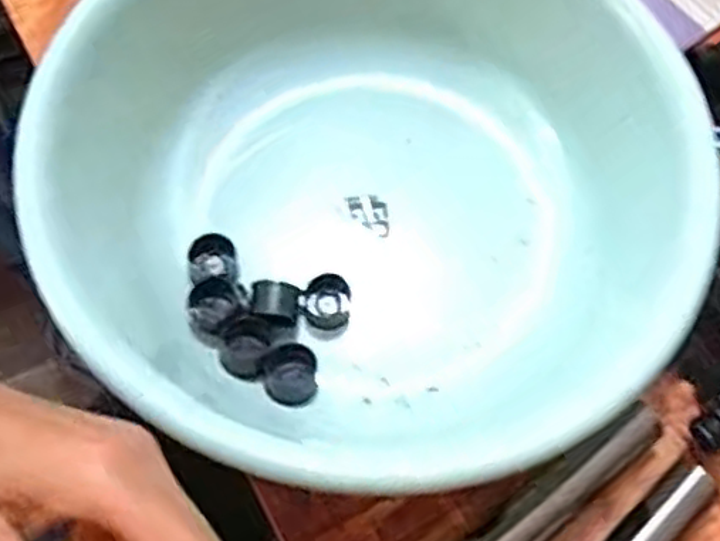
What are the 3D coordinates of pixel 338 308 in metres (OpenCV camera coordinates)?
(-0.010, 0.019, 0.442)

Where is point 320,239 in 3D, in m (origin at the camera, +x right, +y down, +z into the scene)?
(-0.021, -0.017, 0.466)

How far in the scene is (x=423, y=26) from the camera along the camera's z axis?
0.469 meters

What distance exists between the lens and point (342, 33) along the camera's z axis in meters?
0.471

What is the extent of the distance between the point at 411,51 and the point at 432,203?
86 millimetres

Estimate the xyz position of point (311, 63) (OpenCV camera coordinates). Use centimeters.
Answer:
(-2.7, -11.5, 47.8)

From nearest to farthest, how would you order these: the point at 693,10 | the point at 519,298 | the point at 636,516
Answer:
the point at 636,516 < the point at 519,298 < the point at 693,10

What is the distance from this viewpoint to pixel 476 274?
462 mm

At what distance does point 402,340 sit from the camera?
445 mm

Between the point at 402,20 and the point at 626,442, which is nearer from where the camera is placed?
the point at 626,442

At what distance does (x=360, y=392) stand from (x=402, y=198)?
0.371ft

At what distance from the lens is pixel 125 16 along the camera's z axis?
42.3cm

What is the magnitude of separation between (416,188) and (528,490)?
0.574 feet

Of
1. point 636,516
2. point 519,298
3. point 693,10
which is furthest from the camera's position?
point 693,10

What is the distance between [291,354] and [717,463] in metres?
0.217

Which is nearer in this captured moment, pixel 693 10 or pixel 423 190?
pixel 423 190

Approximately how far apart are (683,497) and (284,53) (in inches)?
11.99

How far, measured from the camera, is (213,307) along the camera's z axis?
0.432 metres

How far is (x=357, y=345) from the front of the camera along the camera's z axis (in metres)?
0.441

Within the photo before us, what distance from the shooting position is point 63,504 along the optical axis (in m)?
0.253

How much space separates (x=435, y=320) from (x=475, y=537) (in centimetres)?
11.2

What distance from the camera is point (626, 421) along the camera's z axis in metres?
0.409
